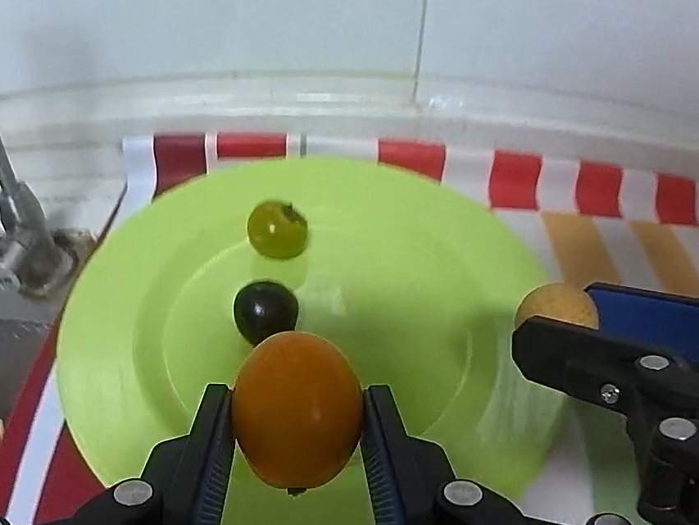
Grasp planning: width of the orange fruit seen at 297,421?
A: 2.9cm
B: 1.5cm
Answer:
A
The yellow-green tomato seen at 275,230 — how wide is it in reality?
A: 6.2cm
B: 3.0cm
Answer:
B
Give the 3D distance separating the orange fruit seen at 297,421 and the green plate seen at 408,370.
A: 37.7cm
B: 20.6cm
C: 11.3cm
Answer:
C
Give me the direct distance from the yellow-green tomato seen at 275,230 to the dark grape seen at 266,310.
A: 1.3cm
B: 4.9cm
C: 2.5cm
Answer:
B
